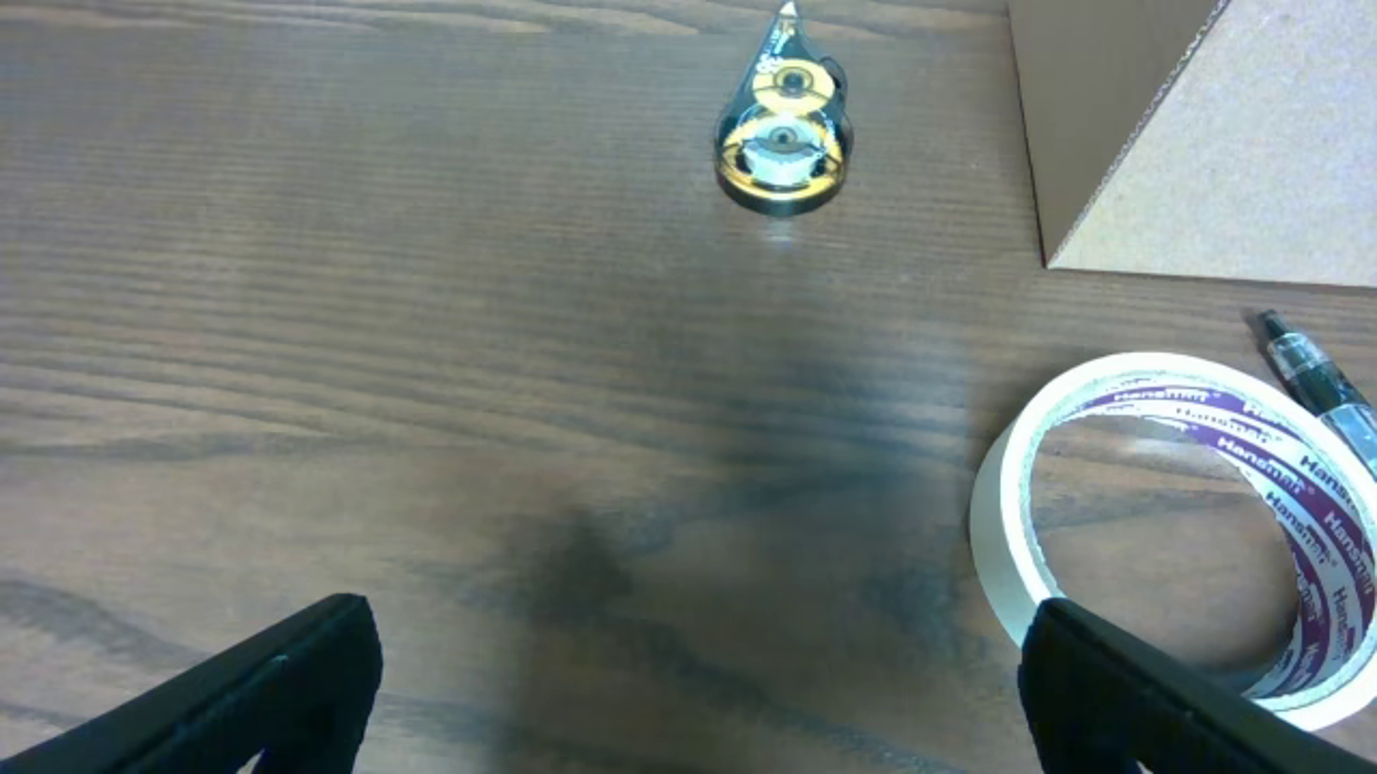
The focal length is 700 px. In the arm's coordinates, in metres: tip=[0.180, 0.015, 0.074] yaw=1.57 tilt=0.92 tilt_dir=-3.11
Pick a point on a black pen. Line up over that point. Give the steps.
Black pen: pixel (1322, 388)
Going straight down, the gripper lands at: (703, 681)
Error right in the picture ≈ 0.173 m
Error up in the picture ≈ 0.075 m
Picture right, in the arm's axes = (cos(yaw), sin(yaw)) = (cos(1.57), sin(1.57)) = (0.001, 1.000)
Picture up, in the arm's axes = (-sin(yaw), cos(yaw)) = (-1.000, 0.001)
Move = error right × picture right + error up × picture up = 0.173 × (0.001, 1.000) + 0.075 × (-1.000, 0.001) = (-0.075, 0.173) m
Goal = tip + move = (0.180, 0.015) + (-0.075, 0.173) = (0.105, 0.188) m
Length of the move = √((-0.075)² + 0.173²) = 0.189 m
Lined up before the move (within 0.02 m)? 0.189 ≥ 0.02, so no
